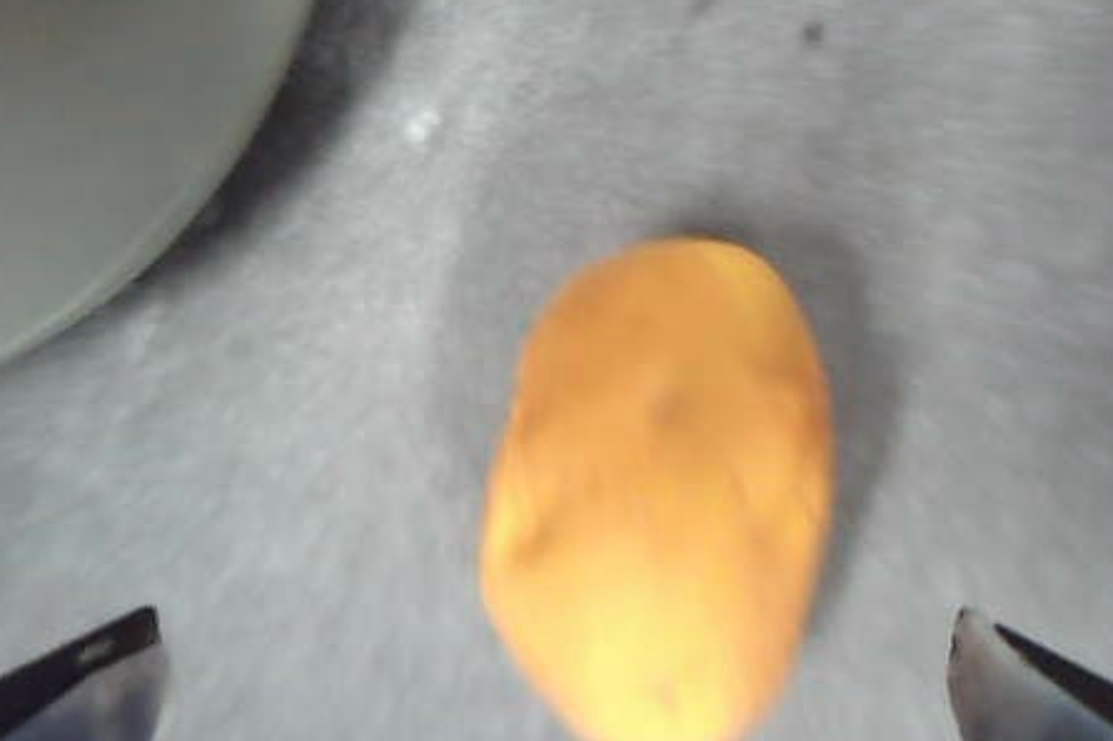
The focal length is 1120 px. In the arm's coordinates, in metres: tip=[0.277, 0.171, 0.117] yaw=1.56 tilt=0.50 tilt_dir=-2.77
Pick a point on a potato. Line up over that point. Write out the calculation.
Potato: at (660, 500)
Spot straight below the gripper: (622, 607)
Error right in the picture ≈ 0.006 m
Error up in the picture ≈ 0.018 m
Picture right, in the arm's axes = (cos(yaw), sin(yaw)) = (cos(1.56), sin(1.56)) = (0.011, 1.000)
Picture up, in the arm's axes = (-sin(yaw), cos(yaw)) = (-1.000, 0.011)
Move = error right × picture right + error up × picture up = 0.006 × (0.011, 1.000) + 0.018 × (-1.000, 0.011) = (-0.018, 0.006) m
New position = tip + move = (0.277, 0.171) + (-0.018, 0.006) = (0.259, 0.177) m
Length of the move = √((-0.018)² + 0.006²) = 0.019 m
Lined up before moving (within 0.02 m)? 0.019 < 0.02, so yes
